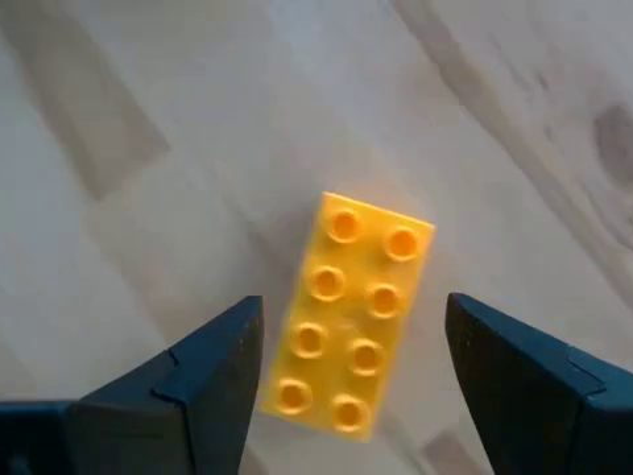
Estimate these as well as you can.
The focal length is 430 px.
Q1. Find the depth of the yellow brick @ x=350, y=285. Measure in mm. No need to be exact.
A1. 113 millimetres

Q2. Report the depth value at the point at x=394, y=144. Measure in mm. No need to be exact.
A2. 134 millimetres

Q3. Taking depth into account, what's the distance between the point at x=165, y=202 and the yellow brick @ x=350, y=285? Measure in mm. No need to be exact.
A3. 64 millimetres

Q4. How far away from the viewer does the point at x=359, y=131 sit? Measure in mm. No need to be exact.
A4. 134 millimetres

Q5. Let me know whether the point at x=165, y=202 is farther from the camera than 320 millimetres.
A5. no

